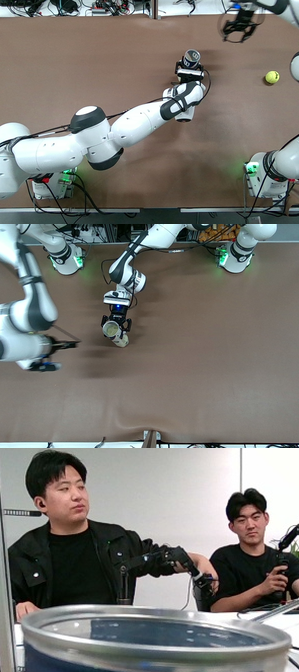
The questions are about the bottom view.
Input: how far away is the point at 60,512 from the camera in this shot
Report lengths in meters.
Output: 1.49 meters
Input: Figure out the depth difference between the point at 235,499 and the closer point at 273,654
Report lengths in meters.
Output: 1.69 meters
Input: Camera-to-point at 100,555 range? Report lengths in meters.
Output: 1.56 meters
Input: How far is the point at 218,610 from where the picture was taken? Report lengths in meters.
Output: 1.76 meters
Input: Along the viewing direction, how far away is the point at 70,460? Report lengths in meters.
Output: 1.49 meters
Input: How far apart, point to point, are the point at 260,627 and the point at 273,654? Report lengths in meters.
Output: 0.04 meters
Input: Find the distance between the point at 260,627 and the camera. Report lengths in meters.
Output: 0.13 meters
